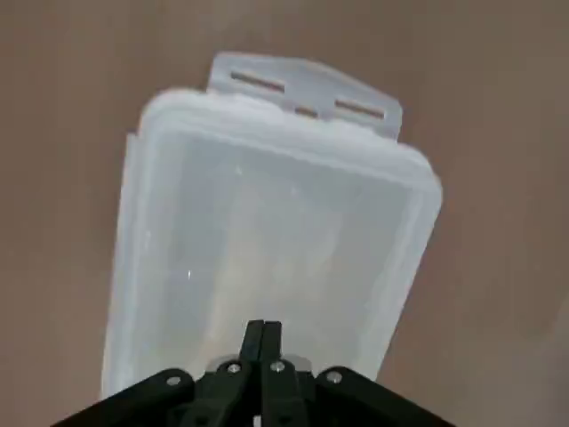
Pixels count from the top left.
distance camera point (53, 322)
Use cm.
Roughly 31.6 cm.
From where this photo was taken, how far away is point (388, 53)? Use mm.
Roughly 265 mm.
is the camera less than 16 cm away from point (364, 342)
No.
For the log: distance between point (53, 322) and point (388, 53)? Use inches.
Roughly 14.7 in.
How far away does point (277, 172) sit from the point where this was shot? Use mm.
Roughly 274 mm.
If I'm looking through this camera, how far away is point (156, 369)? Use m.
Roughly 0.294 m.
